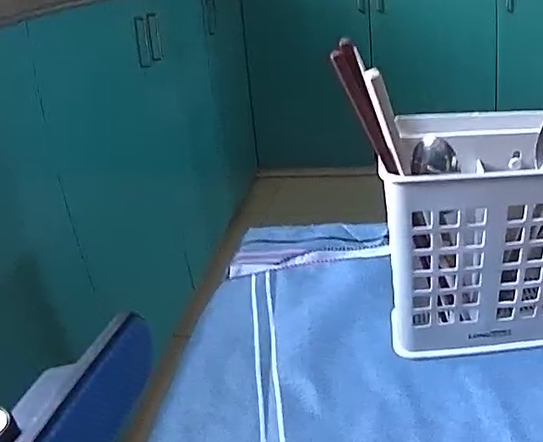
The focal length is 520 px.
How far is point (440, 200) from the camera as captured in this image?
31.1 cm

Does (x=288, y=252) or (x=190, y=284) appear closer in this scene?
(x=288, y=252)

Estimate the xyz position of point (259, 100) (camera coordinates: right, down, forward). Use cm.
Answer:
(-4.6, -41.2, 177.0)

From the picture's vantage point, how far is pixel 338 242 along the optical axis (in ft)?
1.757

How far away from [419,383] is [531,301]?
103 mm

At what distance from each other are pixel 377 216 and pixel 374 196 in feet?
0.448

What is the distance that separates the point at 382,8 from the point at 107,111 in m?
1.055

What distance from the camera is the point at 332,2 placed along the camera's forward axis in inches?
61.62

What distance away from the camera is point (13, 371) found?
0.606m

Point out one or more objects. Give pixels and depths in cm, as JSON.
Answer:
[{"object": "white caddy", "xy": [489, 256], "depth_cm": 32.8}]

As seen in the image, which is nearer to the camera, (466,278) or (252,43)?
(466,278)

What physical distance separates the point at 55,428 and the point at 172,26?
1150 millimetres

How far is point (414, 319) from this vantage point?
14.42 inches

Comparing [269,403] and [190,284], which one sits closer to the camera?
[269,403]

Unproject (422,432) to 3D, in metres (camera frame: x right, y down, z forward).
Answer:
(0.096, 0.145, 0.321)

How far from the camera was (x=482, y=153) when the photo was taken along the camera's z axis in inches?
14.12

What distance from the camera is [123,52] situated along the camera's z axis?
2.973 feet

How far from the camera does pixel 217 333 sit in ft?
1.444
